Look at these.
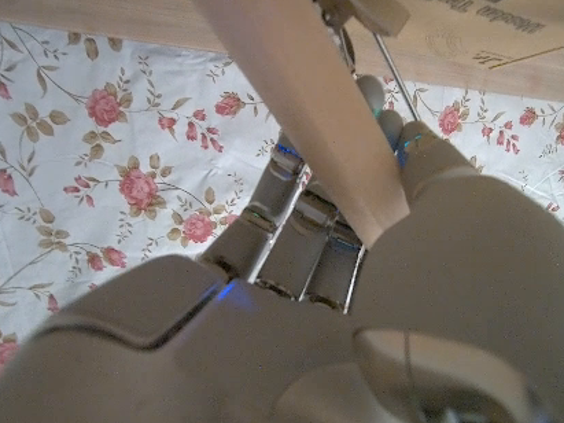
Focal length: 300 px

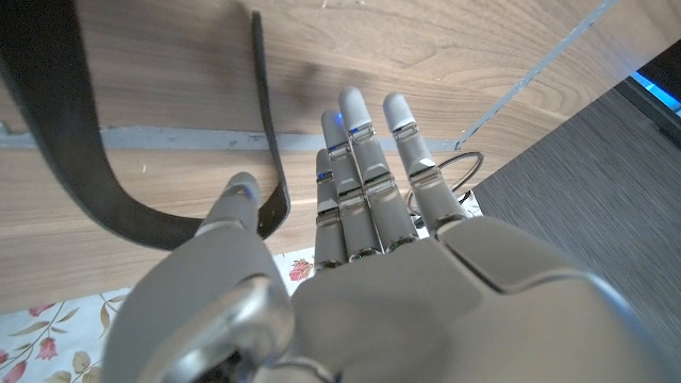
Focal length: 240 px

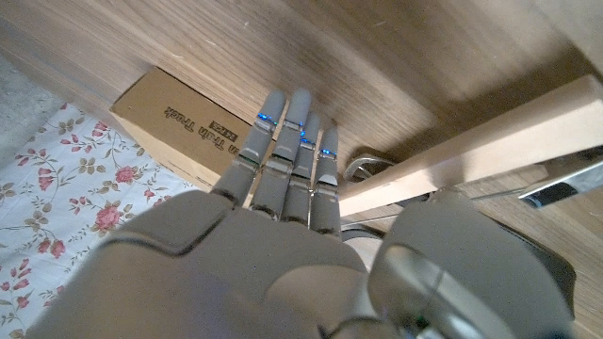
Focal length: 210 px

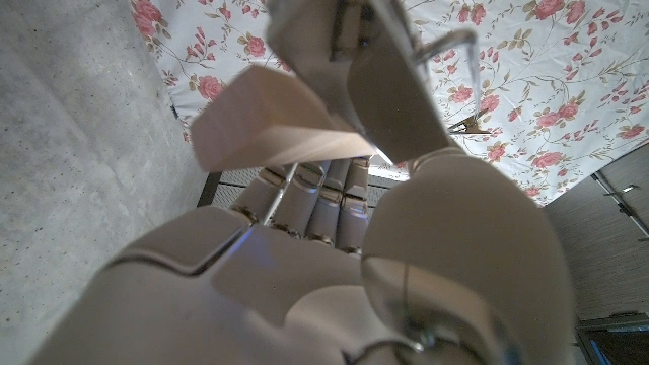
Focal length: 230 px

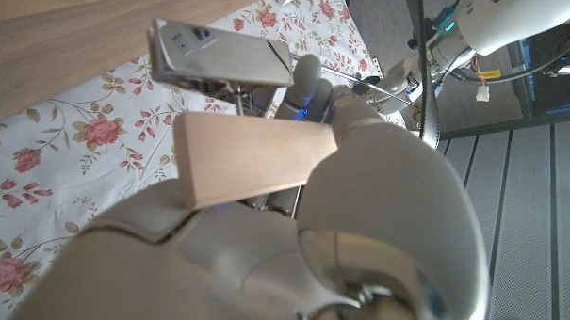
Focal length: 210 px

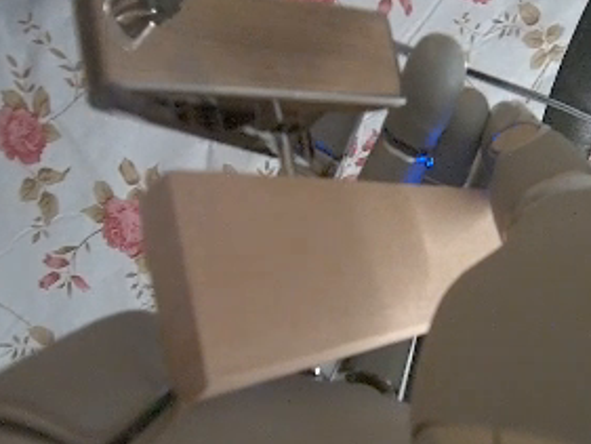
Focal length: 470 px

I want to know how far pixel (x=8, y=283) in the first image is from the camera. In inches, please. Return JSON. {"value_in": 22.4}
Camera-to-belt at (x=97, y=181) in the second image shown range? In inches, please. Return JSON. {"value_in": 5.6}
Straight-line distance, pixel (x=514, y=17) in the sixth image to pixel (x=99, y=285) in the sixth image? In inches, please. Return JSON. {"value_in": 19.5}
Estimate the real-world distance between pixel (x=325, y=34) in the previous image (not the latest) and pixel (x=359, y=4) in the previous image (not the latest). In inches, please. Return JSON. {"value_in": 48.4}
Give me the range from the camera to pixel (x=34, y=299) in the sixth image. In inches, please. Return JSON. {"value_in": 20.6}
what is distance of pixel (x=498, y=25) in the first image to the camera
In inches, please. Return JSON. {"value_in": 6.2}
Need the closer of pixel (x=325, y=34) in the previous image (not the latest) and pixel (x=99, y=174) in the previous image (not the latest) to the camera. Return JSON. {"value": "pixel (x=99, y=174) in the previous image (not the latest)"}
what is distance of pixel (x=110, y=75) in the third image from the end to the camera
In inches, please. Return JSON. {"value_in": 25.7}
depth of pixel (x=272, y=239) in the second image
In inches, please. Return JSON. {"value_in": 14.2}
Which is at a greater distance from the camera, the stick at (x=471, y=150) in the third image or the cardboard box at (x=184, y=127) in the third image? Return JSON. {"value": "cardboard box"}
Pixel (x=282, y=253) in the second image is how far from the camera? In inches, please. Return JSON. {"value_in": 16.7}
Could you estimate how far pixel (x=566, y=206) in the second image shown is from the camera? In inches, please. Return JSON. {"value_in": 50.0}
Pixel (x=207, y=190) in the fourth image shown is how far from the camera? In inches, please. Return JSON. {"value_in": 59.5}
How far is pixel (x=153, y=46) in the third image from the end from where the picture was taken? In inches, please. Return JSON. {"value_in": 24.4}
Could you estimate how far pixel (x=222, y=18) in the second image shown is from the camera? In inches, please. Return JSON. {"value_in": 4.5}
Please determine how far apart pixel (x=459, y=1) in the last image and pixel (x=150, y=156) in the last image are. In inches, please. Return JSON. {"value_in": 13.3}
